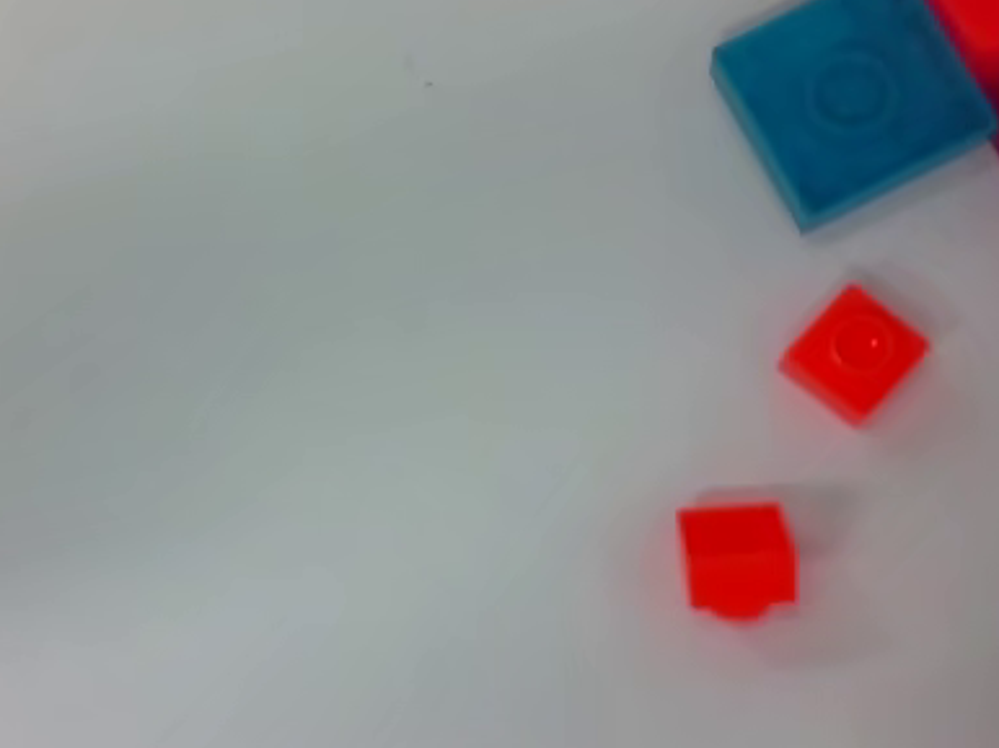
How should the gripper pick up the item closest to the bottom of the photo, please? Gently, by two opposite sides.
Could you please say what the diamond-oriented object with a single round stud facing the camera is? It looks like a small red toy building block.
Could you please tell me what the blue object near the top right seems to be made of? It seems to be made of plastic.
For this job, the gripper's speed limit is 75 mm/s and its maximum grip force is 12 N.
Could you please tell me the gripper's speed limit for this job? The gripper's speed limit is 75 mm/s.
